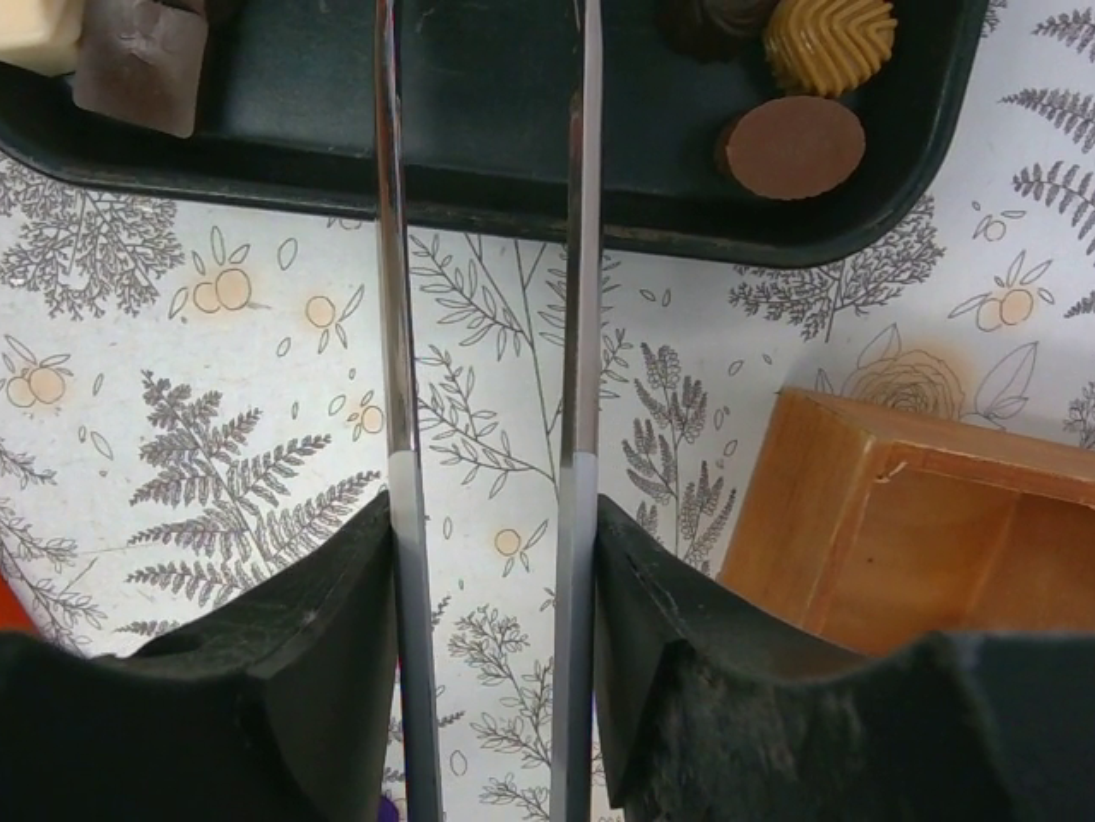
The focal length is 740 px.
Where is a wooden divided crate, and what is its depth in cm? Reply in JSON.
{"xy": [926, 523], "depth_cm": 23.2}
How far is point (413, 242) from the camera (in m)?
0.201
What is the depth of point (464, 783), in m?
0.252
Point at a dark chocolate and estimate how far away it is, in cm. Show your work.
Location: (146, 38)
Edge pixels: (81, 55), (199, 73)
Size in the image = sqrt((199 - 81)**2 + (73 - 55)**2) = 119 px
Real size ~ 2.6 cm
Distance = focal length * real size / size in the image = 740 * 2.6 / 119 = 16.2 cm
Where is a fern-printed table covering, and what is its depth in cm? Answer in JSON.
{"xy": [110, 350], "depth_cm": 20.3}
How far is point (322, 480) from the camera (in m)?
0.218
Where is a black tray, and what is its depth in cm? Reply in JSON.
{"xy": [276, 153], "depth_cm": 18.8}
